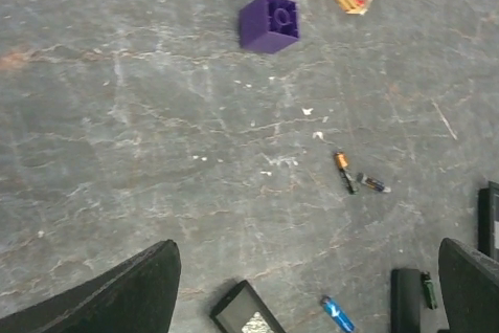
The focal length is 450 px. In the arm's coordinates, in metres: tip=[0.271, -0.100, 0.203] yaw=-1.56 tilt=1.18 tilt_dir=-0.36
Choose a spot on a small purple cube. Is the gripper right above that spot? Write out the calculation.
Small purple cube: pixel (270, 26)
Spot straight below the gripper: (116, 258)
Offset right in the image ≈ 0.095 m
Offset up in the image ≈ 0.181 m
Image right, in the arm's axes = (cos(yaw), sin(yaw)) = (cos(-1.56), sin(-1.56)) = (0.011, -1.000)
Image up, in the arm's axes = (-sin(yaw), cos(yaw)) = (1.000, 0.011)
Move = offset right × image right + offset up × image up = 0.095 × (0.011, -1.000) + 0.181 × (1.000, 0.011) = (0.182, -0.093) m
Target = tip + move = (0.271, -0.100) + (0.182, -0.093) = (0.453, -0.193) m
Length of the move = √(0.182² + (-0.093)²) = 0.204 m
Lined up (within 0.02 m)? 0.204 ≥ 0.02, so no
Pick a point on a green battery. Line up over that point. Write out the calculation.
Green battery: pixel (427, 278)
Spot straight below the gripper: (116, 258)
Offset right in the image ≈ 0.337 m
Offset up in the image ≈ -0.021 m
Image right, in the arm's axes = (cos(yaw), sin(yaw)) = (cos(-1.56), sin(-1.56)) = (0.011, -1.000)
Image up, in the arm's axes = (-sin(yaw), cos(yaw)) = (1.000, 0.011)
Move = offset right × image right + offset up × image up = 0.337 × (0.011, -1.000) + (-0.021) × (1.000, 0.011) = (-0.017, -0.337) m
Target = tip + move = (0.271, -0.100) + (-0.017, -0.337) = (0.254, -0.437) m
Length of the move = √((-0.017)² + (-0.337)²) = 0.337 m
Lined up already (within 0.02 m)? 0.337 ≥ 0.02, so no
